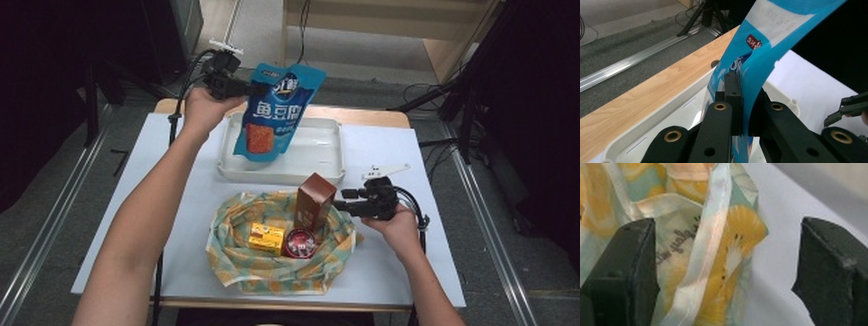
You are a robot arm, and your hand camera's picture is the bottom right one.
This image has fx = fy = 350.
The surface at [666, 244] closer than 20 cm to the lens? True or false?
True.
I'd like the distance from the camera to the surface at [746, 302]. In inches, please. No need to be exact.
It's roughly 6 in from the lens.
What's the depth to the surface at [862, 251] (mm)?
Estimated at 80 mm.
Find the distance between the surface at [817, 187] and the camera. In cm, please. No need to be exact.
Its depth is about 17 cm.
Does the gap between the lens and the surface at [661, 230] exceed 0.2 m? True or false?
False.
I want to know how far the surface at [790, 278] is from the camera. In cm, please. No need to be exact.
That's 15 cm.
